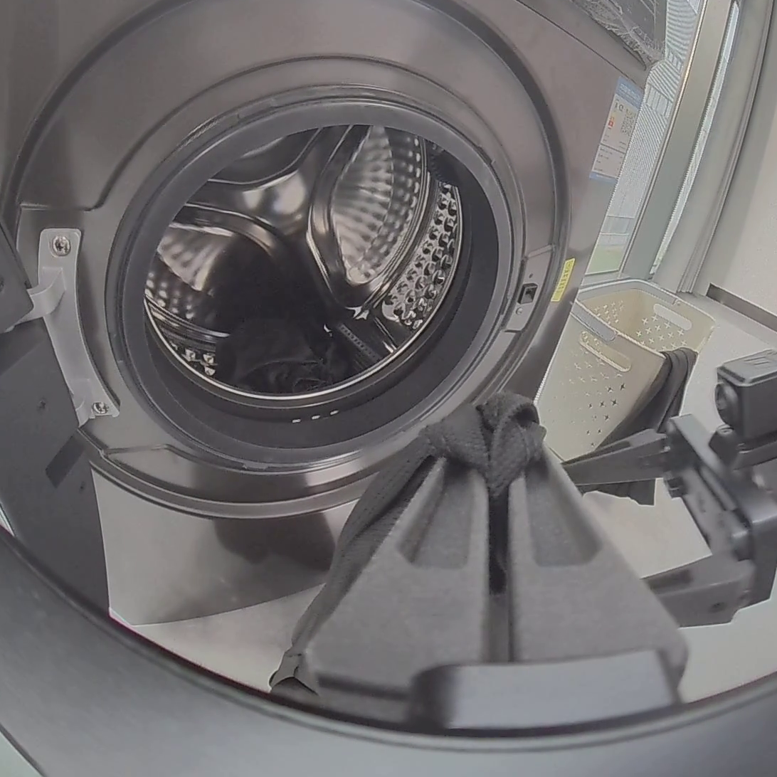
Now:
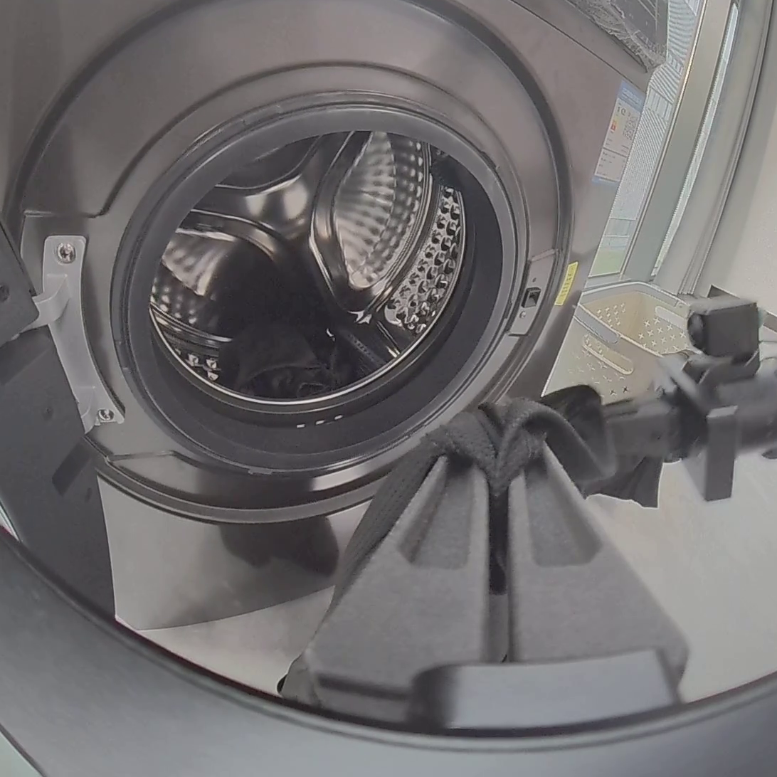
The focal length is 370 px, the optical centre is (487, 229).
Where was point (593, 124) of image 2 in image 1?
[591, 120]
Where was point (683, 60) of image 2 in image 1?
[682, 57]
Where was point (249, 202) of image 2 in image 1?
[246, 197]
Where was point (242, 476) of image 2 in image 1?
[237, 471]
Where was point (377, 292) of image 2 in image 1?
[374, 287]
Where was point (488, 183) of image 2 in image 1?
[484, 178]
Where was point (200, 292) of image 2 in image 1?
[197, 287]
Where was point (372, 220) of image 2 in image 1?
[370, 216]
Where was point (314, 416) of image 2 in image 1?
[311, 411]
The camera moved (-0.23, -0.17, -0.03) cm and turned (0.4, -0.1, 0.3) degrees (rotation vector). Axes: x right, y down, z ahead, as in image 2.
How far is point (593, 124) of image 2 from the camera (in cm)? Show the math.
Same point in image 1: (591, 120)
Lens distortion: small
Corrected for the turn = (591, 120) rotated by (-0.4, 0.1, -0.3) degrees = (591, 122)
Disparity in x = 591 − 593 = -2 px, too small to triangulate
Depth by eye ≈ 34.6 cm
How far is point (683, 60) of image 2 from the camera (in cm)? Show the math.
Same point in image 1: (682, 57)
Lens distortion: too large to triangulate
Depth by eye ≈ 178.2 cm
